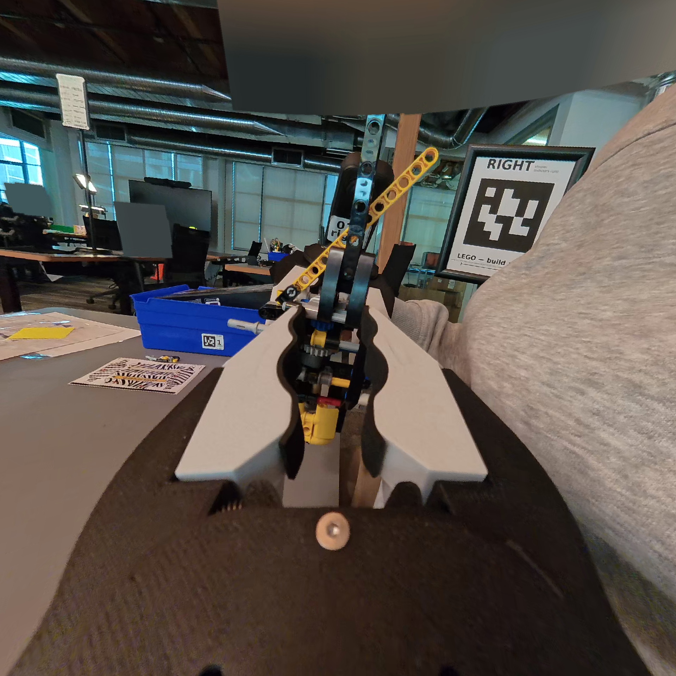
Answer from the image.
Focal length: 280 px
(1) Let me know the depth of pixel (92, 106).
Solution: Pixel (92, 106) appears at a camera distance of 460.7 centimeters.
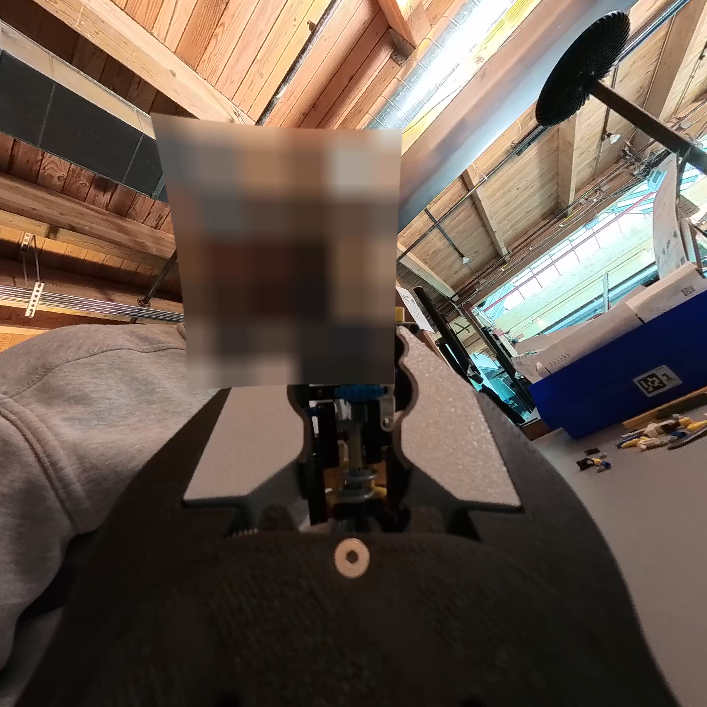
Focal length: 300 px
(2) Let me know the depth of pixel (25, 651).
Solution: Pixel (25, 651) appears at a camera distance of 15.1 centimeters.
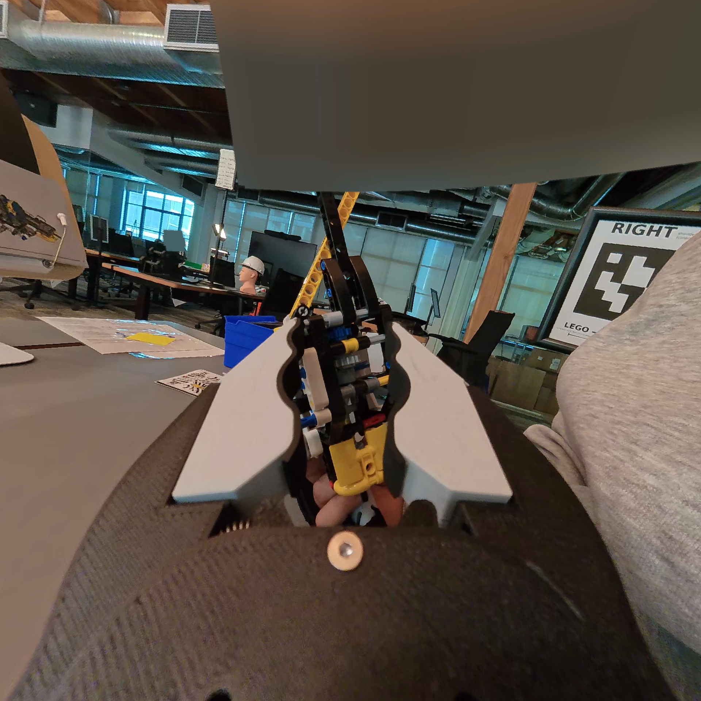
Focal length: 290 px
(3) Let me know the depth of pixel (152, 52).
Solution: Pixel (152, 52) appears at a camera distance of 272.2 centimeters.
